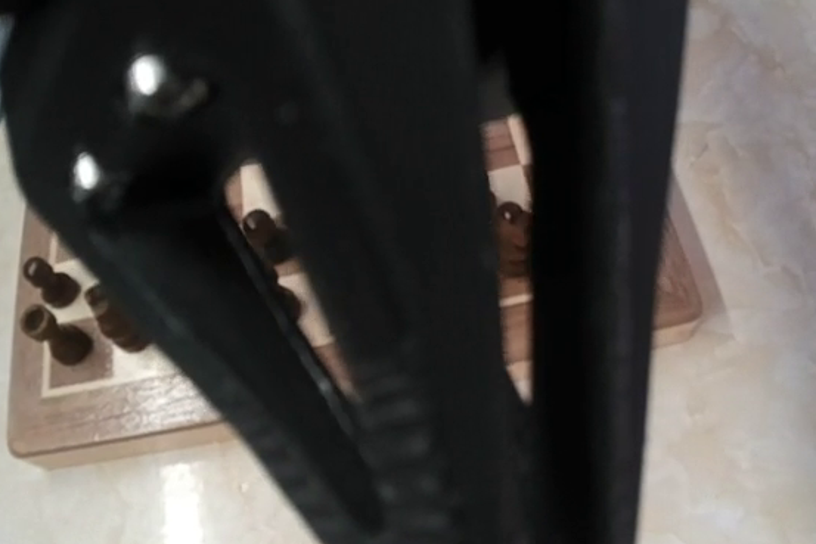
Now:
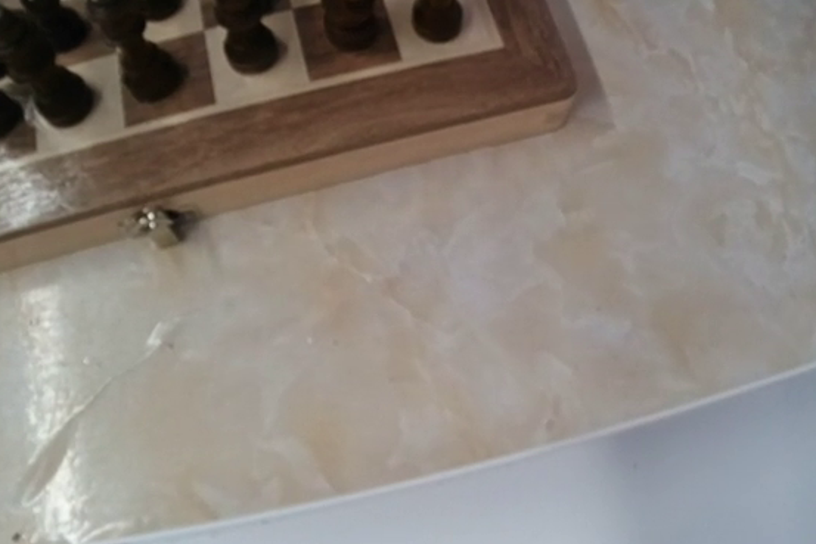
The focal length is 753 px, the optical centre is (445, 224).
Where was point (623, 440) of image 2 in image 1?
out of view
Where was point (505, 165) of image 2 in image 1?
hidden
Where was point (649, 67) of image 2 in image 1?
[765, 282]
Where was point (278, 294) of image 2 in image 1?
hidden
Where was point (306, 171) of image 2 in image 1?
hidden
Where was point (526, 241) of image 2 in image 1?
[657, 438]
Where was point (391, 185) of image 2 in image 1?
hidden
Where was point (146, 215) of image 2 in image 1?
hidden
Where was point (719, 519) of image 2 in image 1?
out of view
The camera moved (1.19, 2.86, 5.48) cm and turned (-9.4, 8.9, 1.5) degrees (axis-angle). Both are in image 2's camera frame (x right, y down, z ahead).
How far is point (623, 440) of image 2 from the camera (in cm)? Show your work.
In image 1: out of view, so can't triangulate
Depth by eye ≈ 22.5 cm
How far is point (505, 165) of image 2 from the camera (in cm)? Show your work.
In image 1: hidden, so can't triangulate
Depth by eye ≈ 25.7 cm
